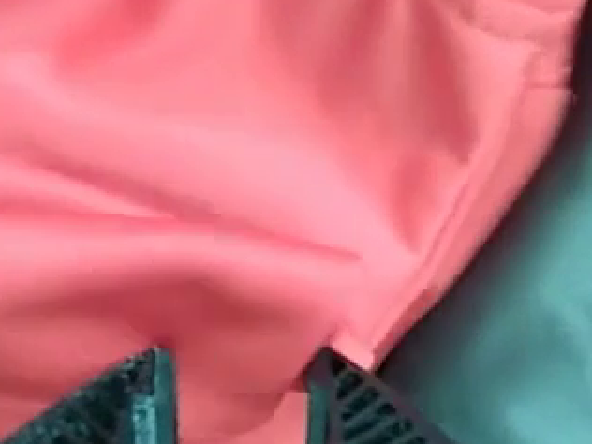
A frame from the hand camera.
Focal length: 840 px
<question>I'd like the distance from the camera to pixel <396, 443>. Measure in inches.</question>
<answer>around 4.2 inches</answer>
<question>Find the real distance, not the image one, between pixel <366, 266> and pixel <476, 60>. Measure in inches.</question>
<answer>around 1.3 inches</answer>
<question>How much distance separates the camera from pixel <51, 377> in inches?</question>
<answer>around 5.1 inches</answer>
<question>Estimate the camera's range to pixel <529, 66>. Measure in inches.</question>
<answer>around 4.9 inches</answer>
<question>Compute the norm of the vector from pixel <171, 384> to pixel <553, 113>. Measure in inches.</question>
<answer>around 2.7 inches</answer>
<question>Determine the distance from pixel <529, 66> to pixel <51, 377>. Measure in inches.</question>
<answer>around 3.4 inches</answer>
<question>What depth would a depth sensor at the camera report for pixel <476, 60> in inches?</question>
<answer>around 4.9 inches</answer>
